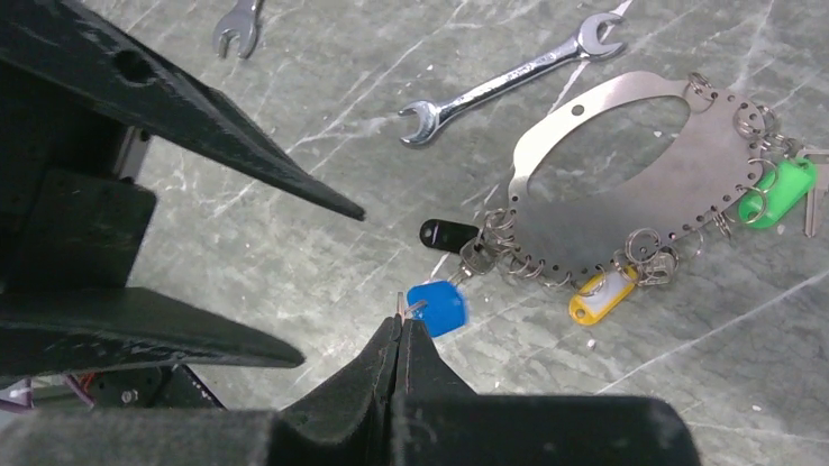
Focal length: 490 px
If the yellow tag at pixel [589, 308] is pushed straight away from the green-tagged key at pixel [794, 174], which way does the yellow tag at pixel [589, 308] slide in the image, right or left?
Left
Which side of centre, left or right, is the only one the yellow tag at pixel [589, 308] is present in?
Right
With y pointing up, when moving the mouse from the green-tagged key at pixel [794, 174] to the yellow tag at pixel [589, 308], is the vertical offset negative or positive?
Negative
